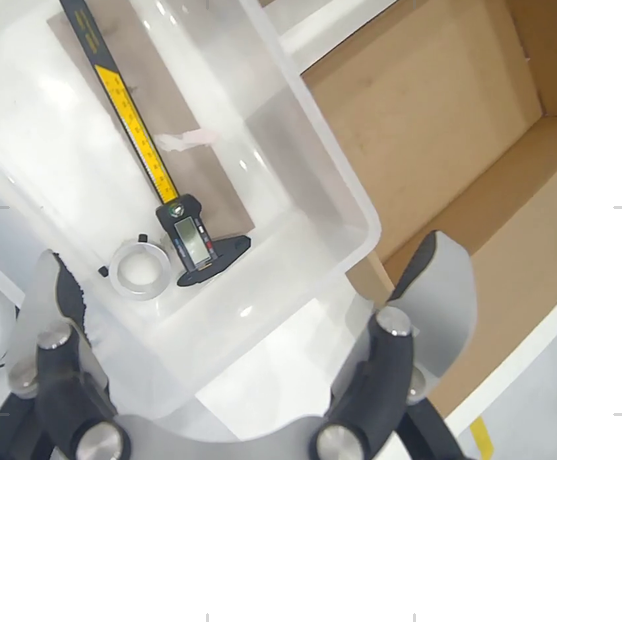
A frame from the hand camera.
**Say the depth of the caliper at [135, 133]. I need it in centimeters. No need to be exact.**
22

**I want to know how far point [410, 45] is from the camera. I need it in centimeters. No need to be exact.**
32

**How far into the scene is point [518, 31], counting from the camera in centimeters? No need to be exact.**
36

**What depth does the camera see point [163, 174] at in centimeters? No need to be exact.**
24

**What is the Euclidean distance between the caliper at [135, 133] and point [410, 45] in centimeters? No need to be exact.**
27

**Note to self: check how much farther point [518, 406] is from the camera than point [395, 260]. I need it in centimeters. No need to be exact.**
164

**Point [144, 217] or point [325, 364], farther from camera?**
point [325, 364]

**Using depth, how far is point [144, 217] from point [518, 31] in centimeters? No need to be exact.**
44

